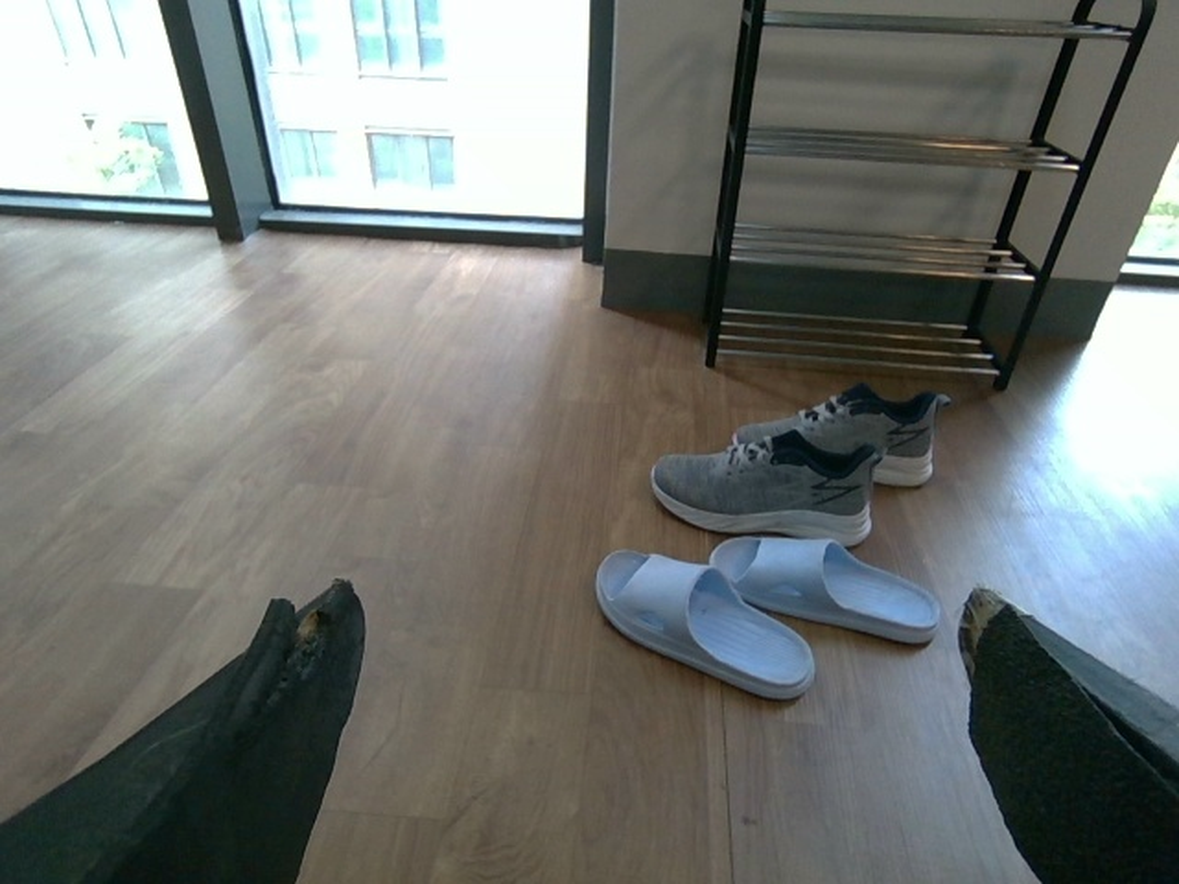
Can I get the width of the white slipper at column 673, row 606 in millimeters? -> 89 mm
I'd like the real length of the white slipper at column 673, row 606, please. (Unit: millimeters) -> 225 mm
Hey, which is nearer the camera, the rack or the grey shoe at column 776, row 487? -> the grey shoe
